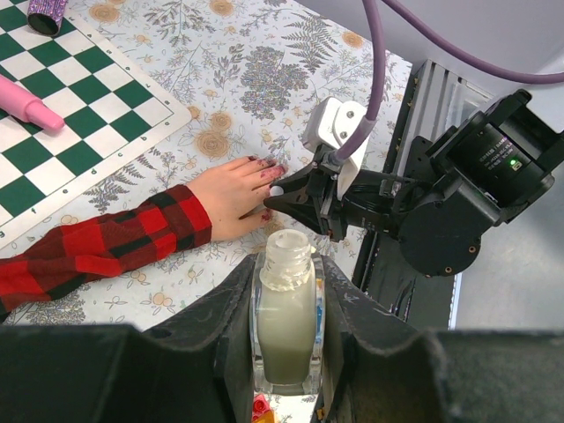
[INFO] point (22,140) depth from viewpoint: 43.9 cm.
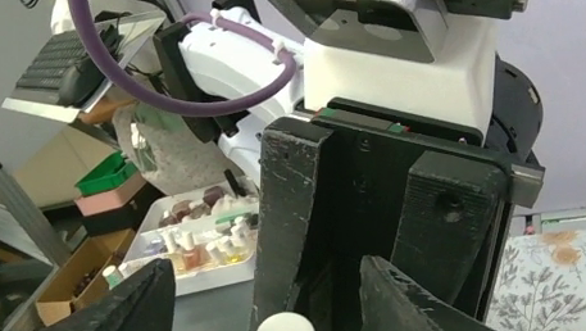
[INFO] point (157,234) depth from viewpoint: 100.2 cm.
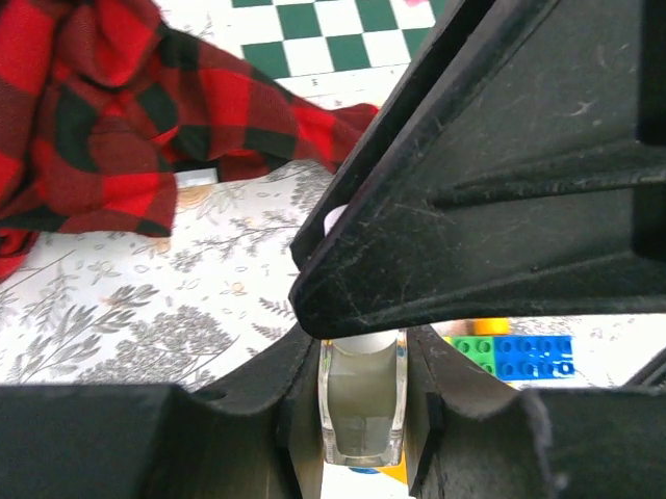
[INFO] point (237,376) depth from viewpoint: 8.7 cm.
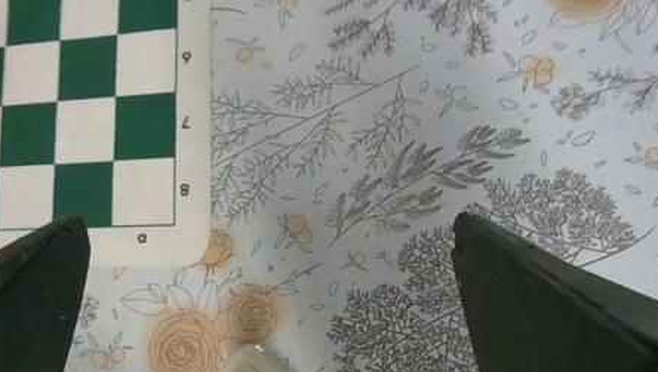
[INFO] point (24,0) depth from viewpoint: 37.0 cm.
